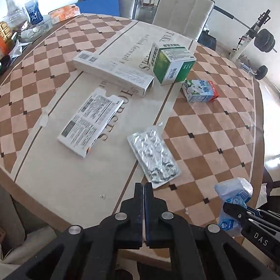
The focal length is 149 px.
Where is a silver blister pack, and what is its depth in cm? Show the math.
Position in the image: (154, 161)
Endpoints: (141, 132), (167, 182)
Size in the image = √((167 − 141)² + (182 − 132)²) = 56 px
True size ≈ 11.3 cm
Depth = focal length × true size / size in the image = 149 × 11.3 / 56 = 30.1 cm
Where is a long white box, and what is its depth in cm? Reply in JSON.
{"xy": [114, 72], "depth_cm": 30.5}
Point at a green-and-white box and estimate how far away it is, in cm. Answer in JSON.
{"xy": [170, 64], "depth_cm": 28.8}
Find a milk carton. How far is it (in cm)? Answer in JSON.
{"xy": [200, 94], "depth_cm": 32.7}
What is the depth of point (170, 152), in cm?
30.2
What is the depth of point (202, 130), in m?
0.331
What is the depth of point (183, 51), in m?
0.297
